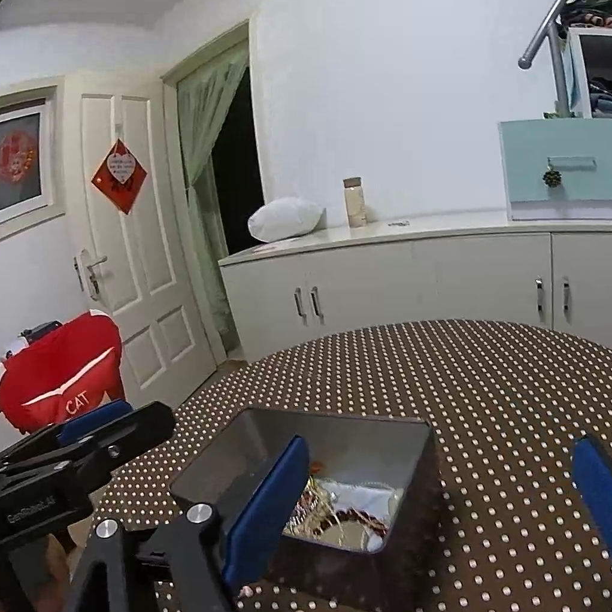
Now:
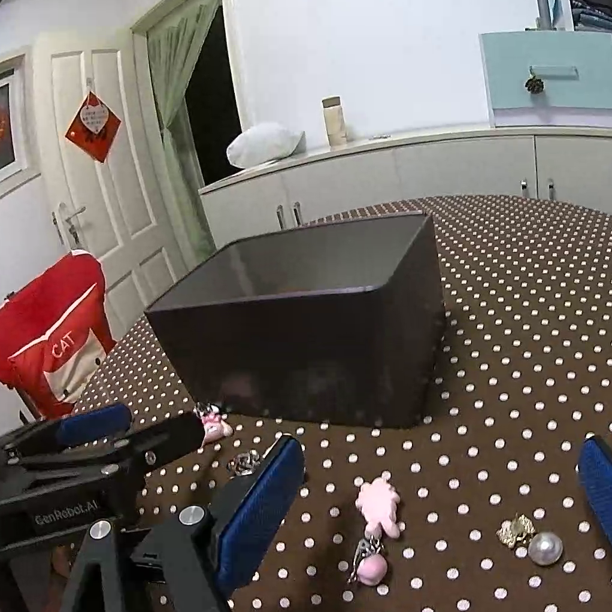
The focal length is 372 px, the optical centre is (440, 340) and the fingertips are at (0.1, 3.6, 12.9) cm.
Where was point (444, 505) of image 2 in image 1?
out of view
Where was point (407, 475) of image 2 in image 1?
out of view
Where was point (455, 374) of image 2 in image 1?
[446, 568]
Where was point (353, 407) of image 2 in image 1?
[358, 591]
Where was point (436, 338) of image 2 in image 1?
[434, 525]
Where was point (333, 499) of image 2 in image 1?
out of view
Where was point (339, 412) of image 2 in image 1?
[346, 593]
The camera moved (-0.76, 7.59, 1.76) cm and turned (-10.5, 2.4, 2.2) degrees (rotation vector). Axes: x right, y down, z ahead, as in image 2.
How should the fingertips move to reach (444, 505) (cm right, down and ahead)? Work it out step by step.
Match in image 1: out of view, so can't triangulate
Depth: about 12.5 cm
Right of the camera: about 0.2 cm
Down from the camera: about 5.9 cm
From the fingertips = (right, down, depth) - fingertips = (0.2, 5.9, 12.5) - (0.1, 3.6, 12.9) = (0.1, 2.3, -0.4) cm
Would closing now pinch that exact spot? no
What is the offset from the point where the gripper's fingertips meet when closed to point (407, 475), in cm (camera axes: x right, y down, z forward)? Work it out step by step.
Match in image 1: out of view, so can't triangulate
Depth: about 13.7 cm
Right of the camera: about -1.3 cm
Down from the camera: about 5.2 cm
From the fingertips = (right, down, depth) - fingertips = (-1.3, 5.2, 13.7) - (0.1, 3.6, 12.9) = (-1.4, 1.6, 0.8) cm
Would closing now pinch that exact spot? maybe
